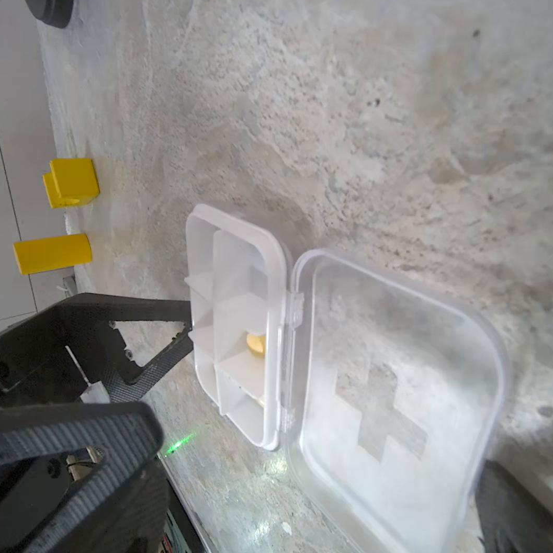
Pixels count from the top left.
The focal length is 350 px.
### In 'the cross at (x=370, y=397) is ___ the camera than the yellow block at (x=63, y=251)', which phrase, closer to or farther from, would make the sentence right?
Closer to

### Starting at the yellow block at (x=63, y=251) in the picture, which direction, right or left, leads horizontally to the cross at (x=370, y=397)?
Right

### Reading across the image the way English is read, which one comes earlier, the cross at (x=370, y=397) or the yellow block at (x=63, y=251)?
The yellow block

